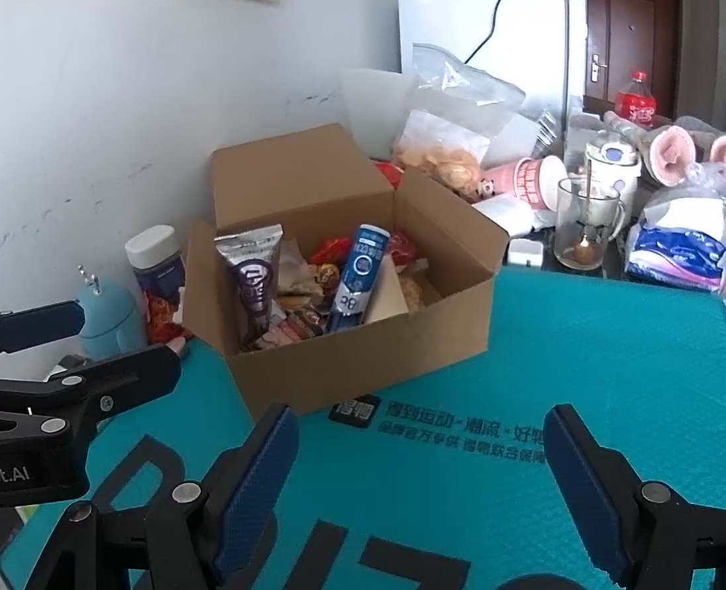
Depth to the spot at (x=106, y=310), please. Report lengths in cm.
37.9 cm
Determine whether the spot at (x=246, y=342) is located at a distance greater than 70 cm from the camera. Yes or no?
no
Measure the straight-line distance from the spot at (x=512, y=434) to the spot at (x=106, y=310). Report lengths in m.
0.417 m
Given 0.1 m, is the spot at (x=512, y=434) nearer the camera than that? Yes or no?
no
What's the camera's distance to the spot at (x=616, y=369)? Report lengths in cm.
33.0 cm
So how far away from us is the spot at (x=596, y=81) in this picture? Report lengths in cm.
295.7 cm
